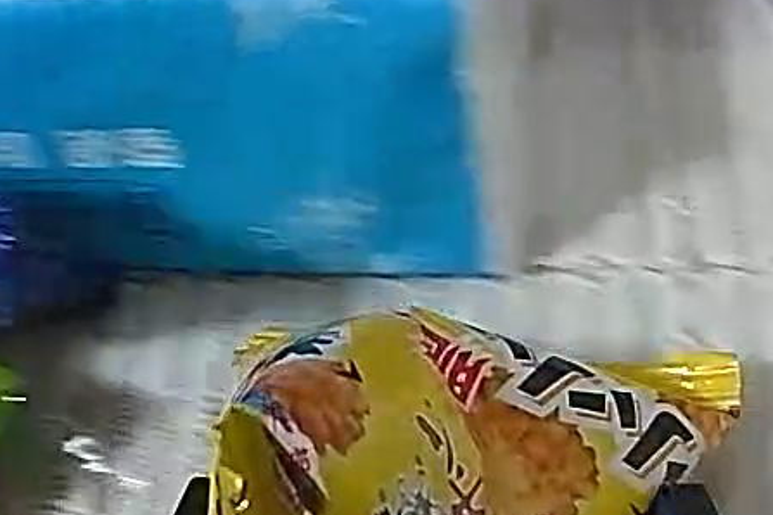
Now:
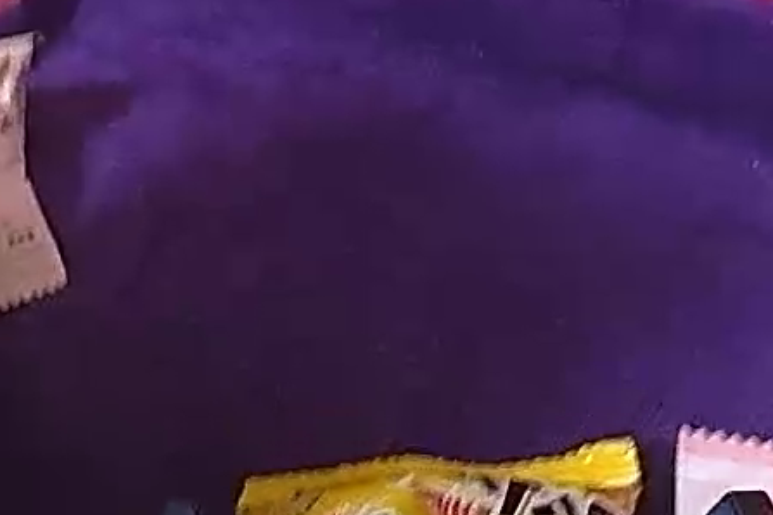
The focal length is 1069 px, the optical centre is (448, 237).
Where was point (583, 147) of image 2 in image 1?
out of view
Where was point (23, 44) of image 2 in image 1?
out of view
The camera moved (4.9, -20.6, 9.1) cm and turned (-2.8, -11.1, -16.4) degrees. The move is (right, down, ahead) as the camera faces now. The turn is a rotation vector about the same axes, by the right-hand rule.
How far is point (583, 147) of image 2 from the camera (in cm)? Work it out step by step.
Match in image 1: out of view, so can't triangulate
Estimated depth ~ 23.8 cm
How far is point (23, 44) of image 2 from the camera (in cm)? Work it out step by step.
Match in image 1: out of view, so can't triangulate
Estimated depth ~ 24.3 cm
